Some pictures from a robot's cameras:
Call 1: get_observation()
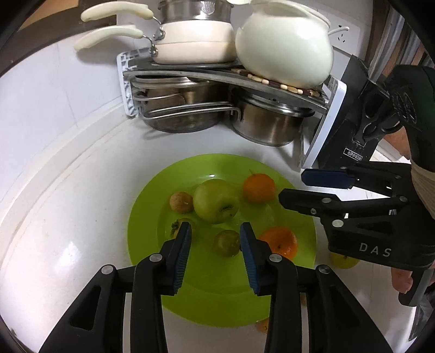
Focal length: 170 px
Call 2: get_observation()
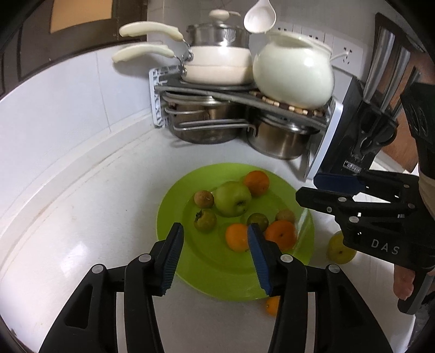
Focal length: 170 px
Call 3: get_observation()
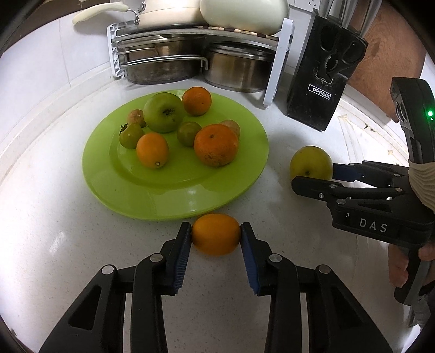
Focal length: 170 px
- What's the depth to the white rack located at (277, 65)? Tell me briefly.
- 7.4 inches from the camera.
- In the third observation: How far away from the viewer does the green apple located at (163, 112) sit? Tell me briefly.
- That's 6.6 inches.
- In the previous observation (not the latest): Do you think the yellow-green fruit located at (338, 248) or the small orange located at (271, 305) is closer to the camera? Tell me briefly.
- The small orange, it seems.
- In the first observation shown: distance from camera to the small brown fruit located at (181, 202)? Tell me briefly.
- About 7.1 inches.
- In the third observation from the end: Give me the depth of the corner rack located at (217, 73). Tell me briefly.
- 8.3 inches.
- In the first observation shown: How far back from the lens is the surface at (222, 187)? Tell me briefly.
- 6.7 inches from the camera.
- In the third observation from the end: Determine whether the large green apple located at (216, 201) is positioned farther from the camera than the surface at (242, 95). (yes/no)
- no
